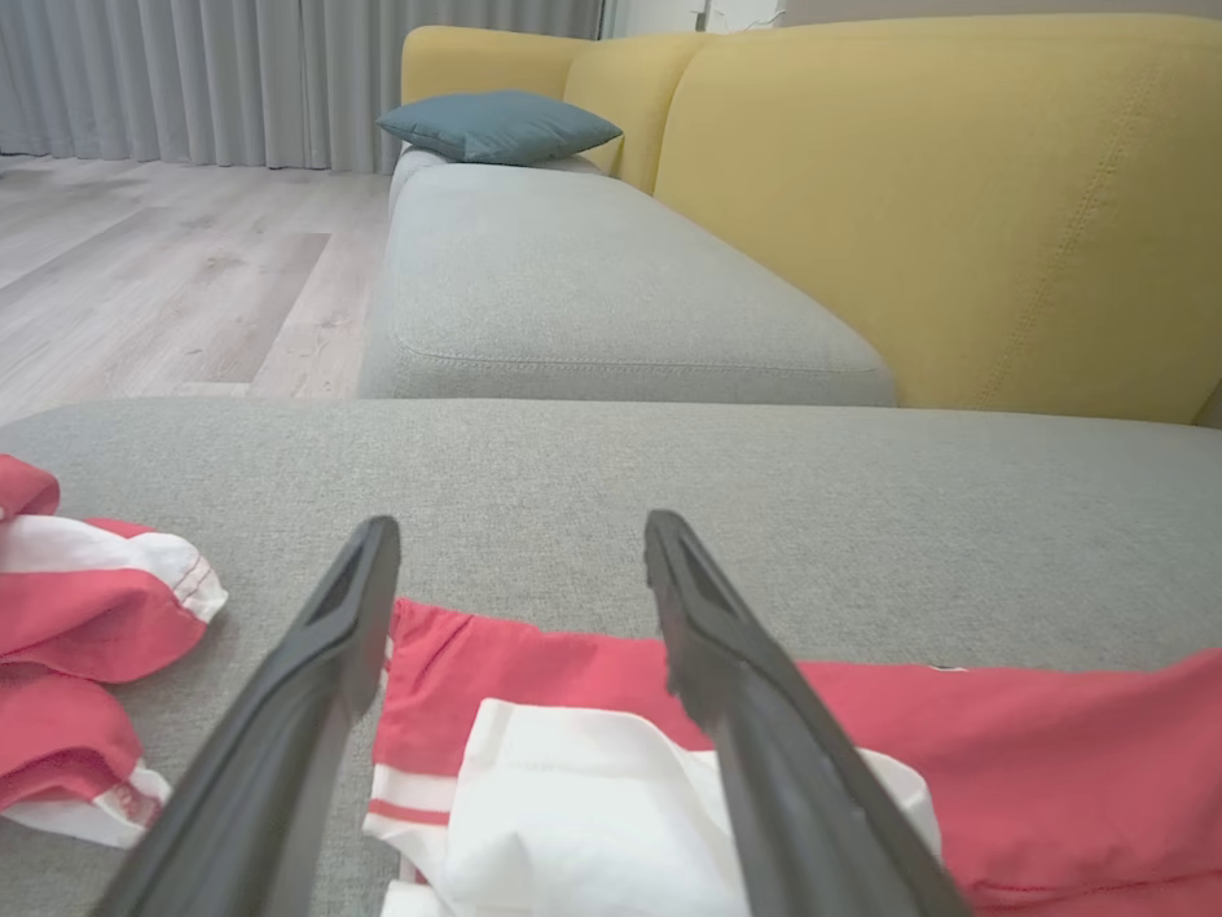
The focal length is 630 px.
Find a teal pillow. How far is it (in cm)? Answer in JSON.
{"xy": [502, 128], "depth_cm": 152.1}
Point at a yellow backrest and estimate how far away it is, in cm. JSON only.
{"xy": [1032, 187], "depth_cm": 56.0}
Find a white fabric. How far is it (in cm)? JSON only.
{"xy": [589, 821], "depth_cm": 15.5}
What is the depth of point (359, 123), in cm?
329.8
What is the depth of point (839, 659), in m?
0.241
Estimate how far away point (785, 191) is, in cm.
95.6
